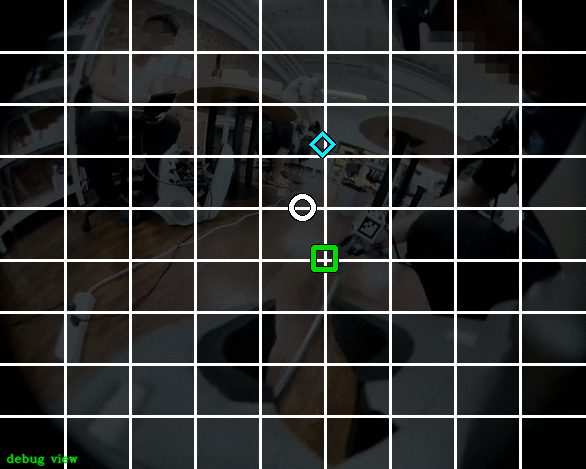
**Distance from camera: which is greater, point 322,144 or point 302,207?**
Point 322,144

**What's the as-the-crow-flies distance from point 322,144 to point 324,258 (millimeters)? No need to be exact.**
5204 mm

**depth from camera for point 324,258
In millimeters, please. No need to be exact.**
636 mm

